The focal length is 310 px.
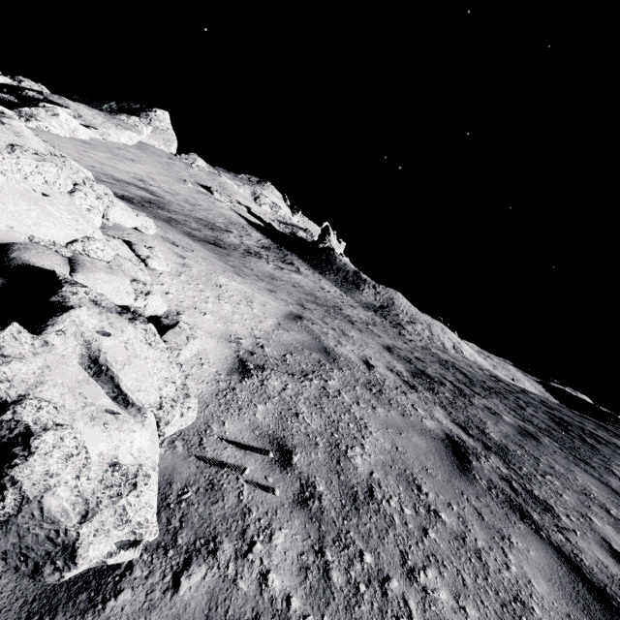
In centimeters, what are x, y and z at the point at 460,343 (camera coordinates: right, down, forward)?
(1487, 330, 3061)

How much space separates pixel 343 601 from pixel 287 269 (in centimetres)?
2115

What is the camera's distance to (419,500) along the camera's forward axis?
2.87 m

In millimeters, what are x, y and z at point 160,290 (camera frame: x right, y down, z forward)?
(-1923, -255, 3982)

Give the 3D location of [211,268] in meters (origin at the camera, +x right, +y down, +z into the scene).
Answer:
(-2.00, -0.84, 6.31)

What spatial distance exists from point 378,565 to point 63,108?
40150 mm

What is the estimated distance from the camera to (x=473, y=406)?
7250mm

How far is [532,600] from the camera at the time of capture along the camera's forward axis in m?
2.34

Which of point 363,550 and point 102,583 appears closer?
point 102,583

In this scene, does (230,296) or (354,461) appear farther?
(230,296)

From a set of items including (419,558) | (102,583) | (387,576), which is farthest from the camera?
(419,558)

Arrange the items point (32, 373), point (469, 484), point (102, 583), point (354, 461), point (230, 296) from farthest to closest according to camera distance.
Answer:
point (230, 296), point (469, 484), point (354, 461), point (32, 373), point (102, 583)

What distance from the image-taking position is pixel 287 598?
5.32 ft

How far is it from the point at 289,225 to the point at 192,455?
1960 inches

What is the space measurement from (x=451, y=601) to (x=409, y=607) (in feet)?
1.29

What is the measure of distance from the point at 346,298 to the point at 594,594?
20493 mm

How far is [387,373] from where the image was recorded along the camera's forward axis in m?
6.49

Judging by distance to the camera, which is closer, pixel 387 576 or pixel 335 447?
pixel 387 576

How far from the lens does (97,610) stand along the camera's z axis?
1271 mm

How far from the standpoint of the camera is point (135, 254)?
3.90 metres

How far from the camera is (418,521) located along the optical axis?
8.50 ft

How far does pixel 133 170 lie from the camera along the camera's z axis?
25094 millimetres

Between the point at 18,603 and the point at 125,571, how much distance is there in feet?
1.20
